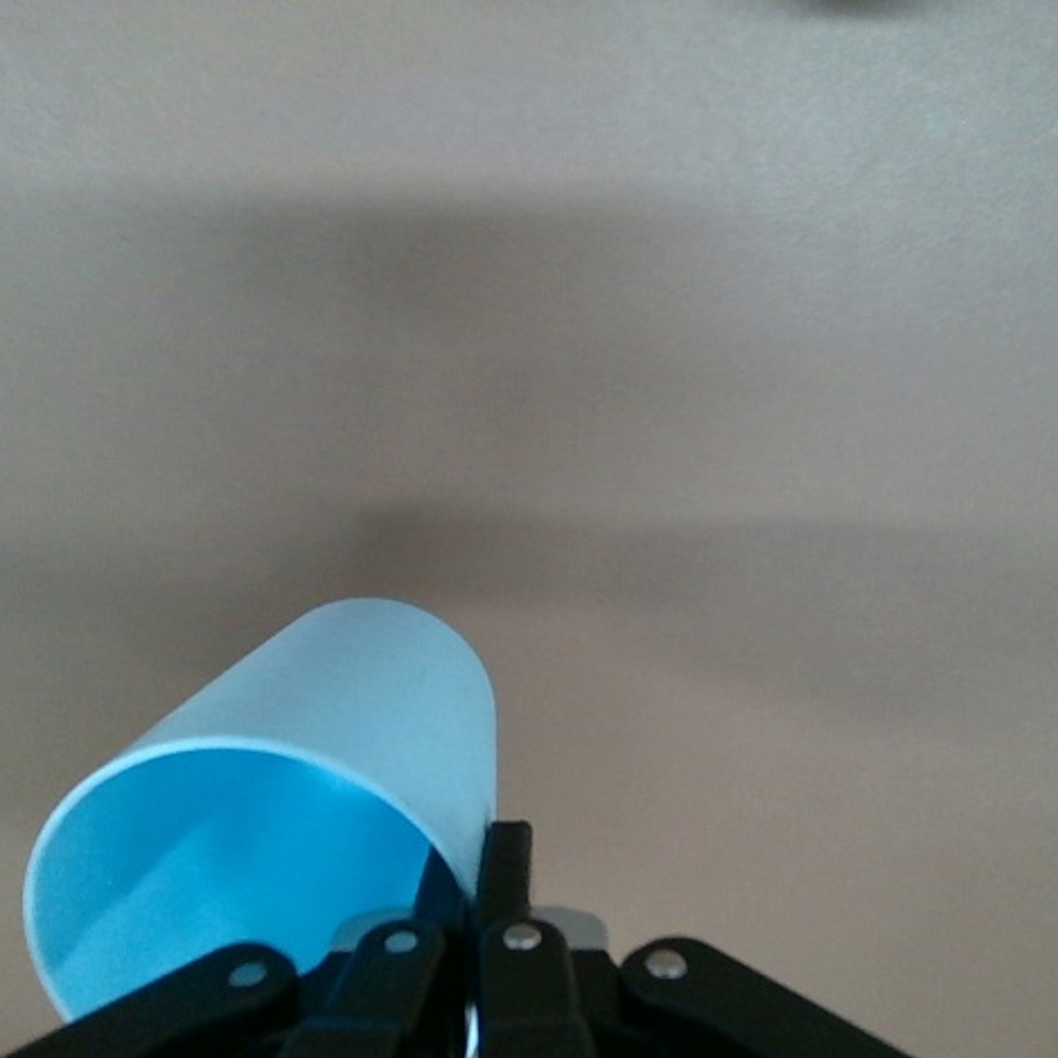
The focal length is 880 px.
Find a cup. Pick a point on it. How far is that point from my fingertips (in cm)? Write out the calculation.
Where the fingertips would meet: pixel (485, 862), depth ≈ 16.4 cm
Cup: pixel (267, 835), depth ≈ 19.5 cm
Ahead = object depth − fingertip depth = 19.5 − 16.4 = 3.1 cm
Right of the fingertips ≈ -5.1 cm
Down from the fingertips ≈ 0.5 cm
Straight-line distance = √(ahead² + right² + down²) = √(3.1² + (-5.1)² + 0.5²) = 6.0 cm
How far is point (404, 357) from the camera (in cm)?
28.5
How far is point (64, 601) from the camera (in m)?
0.337
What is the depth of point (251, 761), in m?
0.201
